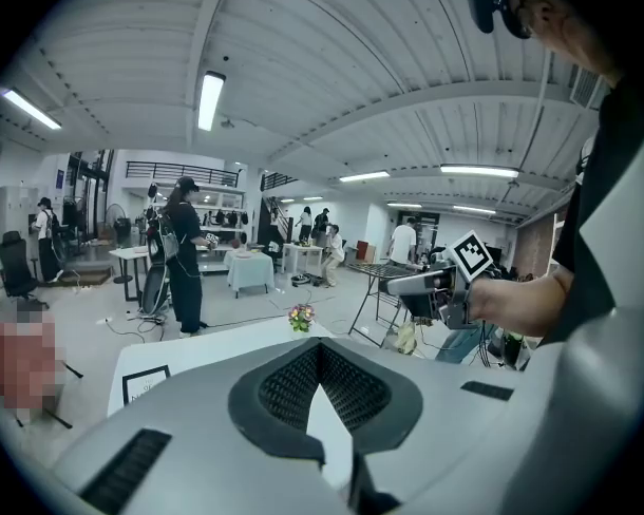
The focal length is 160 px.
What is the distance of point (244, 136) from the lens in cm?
255.6

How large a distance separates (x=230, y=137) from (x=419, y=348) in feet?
15.908

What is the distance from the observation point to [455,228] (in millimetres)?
4509

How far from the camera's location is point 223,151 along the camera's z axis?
2.972 meters

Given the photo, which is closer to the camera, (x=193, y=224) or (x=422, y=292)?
(x=422, y=292)

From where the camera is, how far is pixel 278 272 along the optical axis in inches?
153.19

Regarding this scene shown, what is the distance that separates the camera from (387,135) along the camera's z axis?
7.110ft

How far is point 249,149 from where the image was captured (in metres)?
3.140

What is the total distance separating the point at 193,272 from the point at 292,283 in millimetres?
2195

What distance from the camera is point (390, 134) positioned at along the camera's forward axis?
2.131 m

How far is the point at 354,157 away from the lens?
3.201 m

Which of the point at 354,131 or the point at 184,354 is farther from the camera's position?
the point at 354,131

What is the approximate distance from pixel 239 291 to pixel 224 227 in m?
1.503

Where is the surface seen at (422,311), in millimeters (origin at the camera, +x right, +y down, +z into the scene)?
(204, 109, 284)

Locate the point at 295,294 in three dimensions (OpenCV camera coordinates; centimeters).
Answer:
(-49.2, 69.0, 285.1)

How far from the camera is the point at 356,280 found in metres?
4.190

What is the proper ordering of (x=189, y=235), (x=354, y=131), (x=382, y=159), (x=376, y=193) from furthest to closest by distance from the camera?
(x=376, y=193) > (x=382, y=159) > (x=354, y=131) > (x=189, y=235)

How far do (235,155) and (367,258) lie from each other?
4.947m

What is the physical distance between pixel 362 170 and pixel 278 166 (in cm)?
225.0

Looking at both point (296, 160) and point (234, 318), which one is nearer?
point (234, 318)

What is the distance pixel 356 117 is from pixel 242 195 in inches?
119.11

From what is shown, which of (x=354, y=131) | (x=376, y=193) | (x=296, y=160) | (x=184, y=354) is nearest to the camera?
(x=184, y=354)

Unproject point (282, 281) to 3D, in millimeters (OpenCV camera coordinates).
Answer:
(-871, 525, 3420)
